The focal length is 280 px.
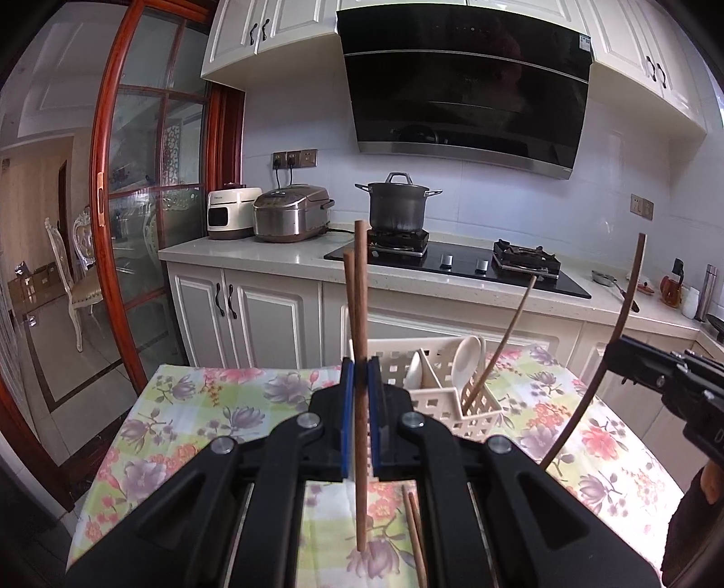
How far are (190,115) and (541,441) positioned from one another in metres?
1.80

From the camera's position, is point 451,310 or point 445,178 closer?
point 451,310

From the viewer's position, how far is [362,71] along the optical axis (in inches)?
30.50

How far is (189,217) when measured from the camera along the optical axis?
126.3 cm

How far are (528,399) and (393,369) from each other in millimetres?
285

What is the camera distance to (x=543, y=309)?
58.1cm

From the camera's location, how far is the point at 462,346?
0.28 metres

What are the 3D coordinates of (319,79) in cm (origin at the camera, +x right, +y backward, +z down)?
(-20.3, -105.8, -107.7)

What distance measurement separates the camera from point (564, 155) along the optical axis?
76.4 cm

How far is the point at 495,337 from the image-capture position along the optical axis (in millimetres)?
674

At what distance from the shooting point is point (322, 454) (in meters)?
0.07

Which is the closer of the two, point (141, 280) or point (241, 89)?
point (141, 280)

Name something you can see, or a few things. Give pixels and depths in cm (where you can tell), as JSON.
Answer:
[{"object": "white lattice utensil basket", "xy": [457, 403], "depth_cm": 21.6}, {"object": "gas hob", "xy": [457, 267], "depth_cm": 75.3}, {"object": "white spoon", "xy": [469, 362], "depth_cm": 29.4}, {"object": "floral cloth", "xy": [204, 407], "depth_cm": 34.7}, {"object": "wood-framed glass sliding door", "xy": [150, 181]}, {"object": "lidded pot", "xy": [398, 204], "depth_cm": 83.9}]

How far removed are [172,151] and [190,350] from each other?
3.261ft

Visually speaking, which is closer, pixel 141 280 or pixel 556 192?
pixel 556 192

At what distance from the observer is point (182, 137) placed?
3.410 ft

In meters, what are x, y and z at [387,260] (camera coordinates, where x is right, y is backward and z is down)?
(0.077, -0.802, -0.108)

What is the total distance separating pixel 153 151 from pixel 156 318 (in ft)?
2.73
